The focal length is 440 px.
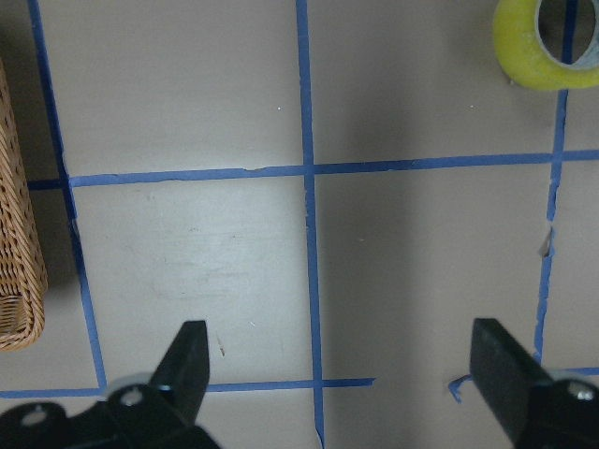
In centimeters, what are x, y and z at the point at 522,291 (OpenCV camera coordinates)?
(22.5, 7.2, 45.7)

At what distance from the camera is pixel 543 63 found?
355mm

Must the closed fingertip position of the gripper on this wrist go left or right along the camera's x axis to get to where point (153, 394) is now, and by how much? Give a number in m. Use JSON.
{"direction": "left", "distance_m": 0.047}

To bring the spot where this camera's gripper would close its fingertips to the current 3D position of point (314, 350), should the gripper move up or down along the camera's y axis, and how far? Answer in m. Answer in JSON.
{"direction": "down", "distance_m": 0.100}

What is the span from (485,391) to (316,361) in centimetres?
36.5

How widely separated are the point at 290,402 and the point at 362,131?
30.8 cm

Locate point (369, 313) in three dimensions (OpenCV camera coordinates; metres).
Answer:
(0.066, 0.097, 0.465)

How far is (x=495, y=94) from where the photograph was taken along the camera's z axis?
0.41 metres

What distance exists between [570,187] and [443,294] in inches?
6.40

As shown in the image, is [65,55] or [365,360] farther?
[365,360]

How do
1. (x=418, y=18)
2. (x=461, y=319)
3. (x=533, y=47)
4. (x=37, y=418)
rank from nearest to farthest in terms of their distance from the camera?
(x=37, y=418)
(x=533, y=47)
(x=418, y=18)
(x=461, y=319)

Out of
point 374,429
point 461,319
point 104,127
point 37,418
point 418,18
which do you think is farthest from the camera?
point 374,429

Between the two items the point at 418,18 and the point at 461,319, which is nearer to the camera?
the point at 418,18

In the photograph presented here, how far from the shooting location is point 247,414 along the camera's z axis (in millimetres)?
498

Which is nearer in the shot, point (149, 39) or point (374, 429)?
point (149, 39)

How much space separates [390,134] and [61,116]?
0.31 metres

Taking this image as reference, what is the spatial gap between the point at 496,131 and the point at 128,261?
0.39 meters

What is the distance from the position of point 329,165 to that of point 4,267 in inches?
13.18

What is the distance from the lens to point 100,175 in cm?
43.0

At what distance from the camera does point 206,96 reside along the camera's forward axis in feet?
1.35

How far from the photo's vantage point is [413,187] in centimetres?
43.1

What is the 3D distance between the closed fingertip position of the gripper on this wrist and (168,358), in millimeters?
64

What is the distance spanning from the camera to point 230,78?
40.6cm

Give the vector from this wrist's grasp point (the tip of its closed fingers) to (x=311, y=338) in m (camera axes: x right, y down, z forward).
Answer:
(-0.007, 0.086, 0.314)

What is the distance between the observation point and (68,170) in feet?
1.41

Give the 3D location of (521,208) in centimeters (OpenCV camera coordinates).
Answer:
(21.3, -1.5, 43.5)

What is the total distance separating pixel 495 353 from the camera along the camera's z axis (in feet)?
0.41
